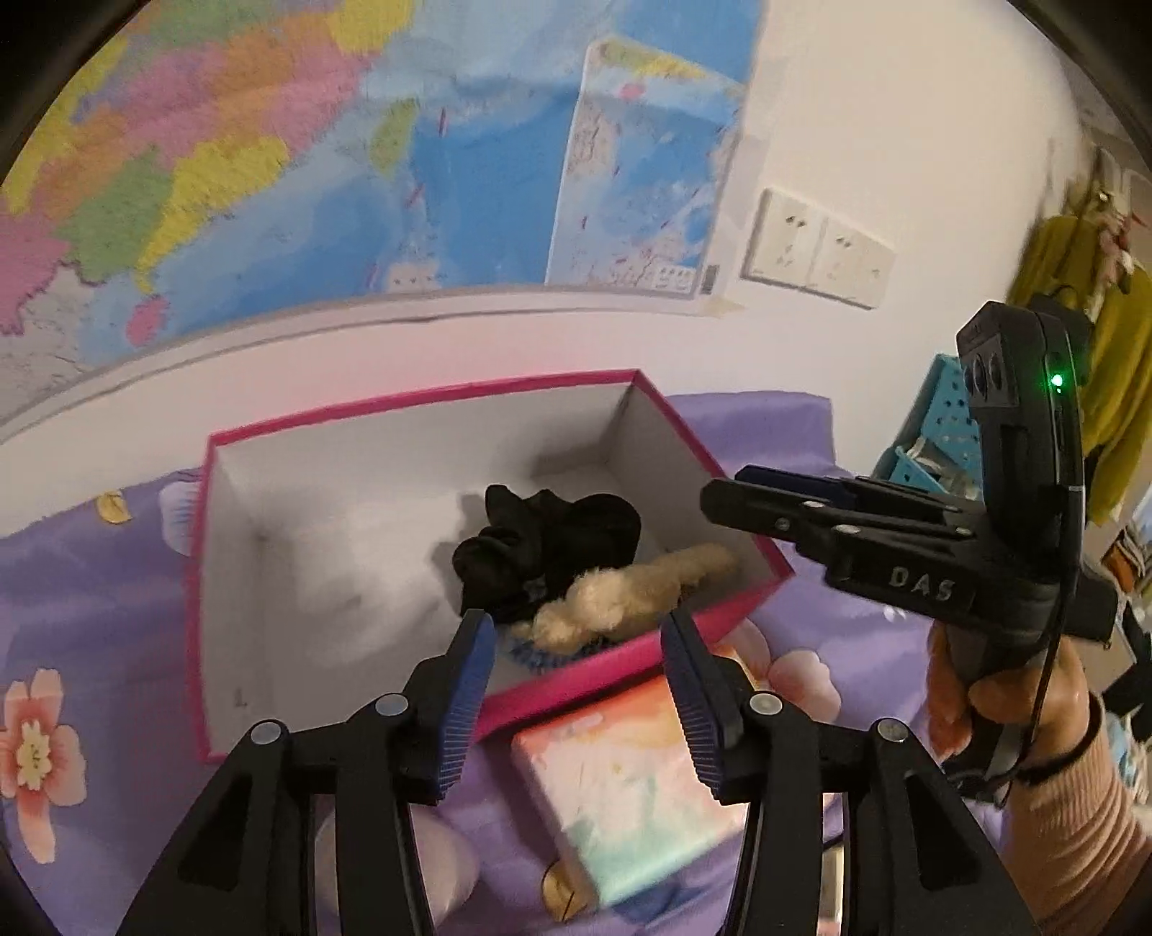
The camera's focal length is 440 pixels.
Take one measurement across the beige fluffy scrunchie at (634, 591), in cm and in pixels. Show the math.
Real span: about 13.2 cm
Edge pixels: (513, 631), (735, 570)
Apparent span = sqrt((735 - 513)^2 + (631 - 570)^2) = 230 px
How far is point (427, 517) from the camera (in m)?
0.299
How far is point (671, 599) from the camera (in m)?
0.222
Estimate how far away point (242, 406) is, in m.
0.235
